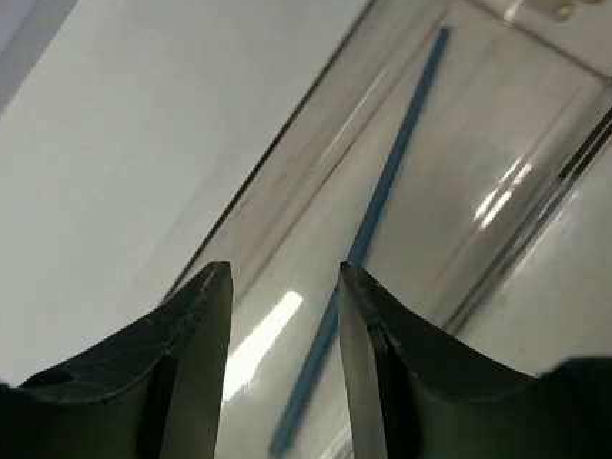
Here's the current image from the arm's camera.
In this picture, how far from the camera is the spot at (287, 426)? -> The spot at (287, 426) sits about 240 mm away.
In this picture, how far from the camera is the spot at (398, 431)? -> The spot at (398, 431) sits about 74 mm away.
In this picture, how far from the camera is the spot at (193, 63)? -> The spot at (193, 63) sits about 254 mm away.
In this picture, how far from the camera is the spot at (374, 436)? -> The spot at (374, 436) sits about 94 mm away.
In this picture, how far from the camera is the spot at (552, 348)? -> The spot at (552, 348) sits about 219 mm away.
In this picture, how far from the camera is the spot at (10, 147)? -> The spot at (10, 147) sits about 276 mm away.
